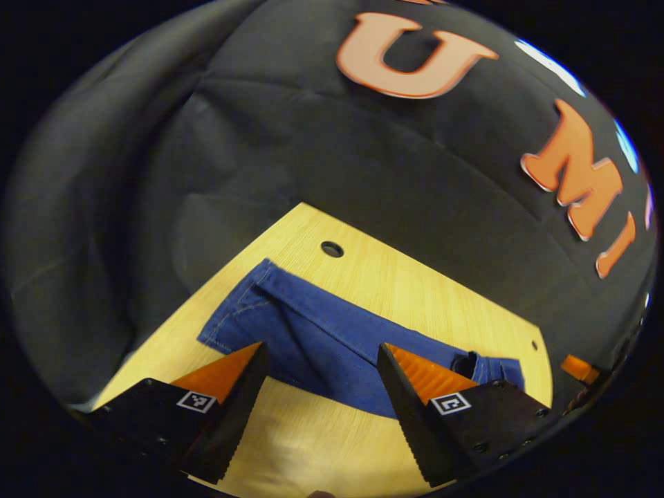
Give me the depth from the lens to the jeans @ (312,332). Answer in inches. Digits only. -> 11.7
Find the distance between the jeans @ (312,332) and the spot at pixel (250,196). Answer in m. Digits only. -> 0.449
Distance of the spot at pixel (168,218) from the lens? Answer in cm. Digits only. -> 51.2
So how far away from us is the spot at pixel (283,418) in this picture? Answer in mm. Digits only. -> 178
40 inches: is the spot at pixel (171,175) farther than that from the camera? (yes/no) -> No
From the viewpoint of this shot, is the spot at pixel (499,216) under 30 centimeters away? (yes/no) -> No
